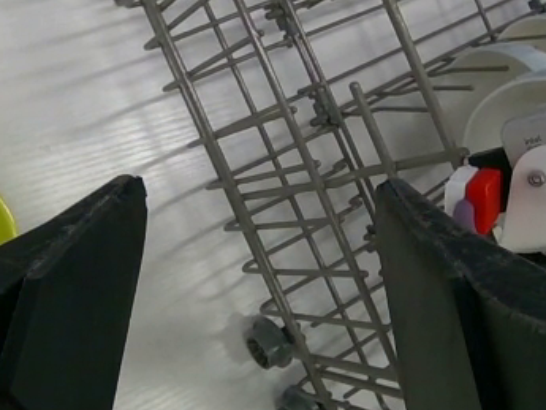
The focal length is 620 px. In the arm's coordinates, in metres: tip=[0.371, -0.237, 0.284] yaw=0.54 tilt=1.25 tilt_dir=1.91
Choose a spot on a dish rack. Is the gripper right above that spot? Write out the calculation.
Dish rack: pixel (339, 5)
Going straight down, the gripper lands at: (44, 258)
Gap right in the picture ≈ 0.211 m
Gap up in the picture ≈ 0.213 m
Picture right, in the arm's axes = (cos(yaw), sin(yaw)) = (cos(0.54), sin(0.54)) = (0.858, 0.514)
Picture up, in the arm's axes = (-sin(yaw), cos(yaw)) = (-0.514, 0.858)
Move = gap right × picture right + gap up × picture up = 0.211 × (0.858, 0.514) + 0.213 × (-0.514, 0.858) = (0.072, 0.291) m
New position = tip + move = (0.371, -0.237) + (0.072, 0.291) = (0.443, 0.054) m
Length of the move = √(0.072² + 0.291²) = 0.300 m
Lined up (within 0.02 m)? 0.300 ≥ 0.02, so no
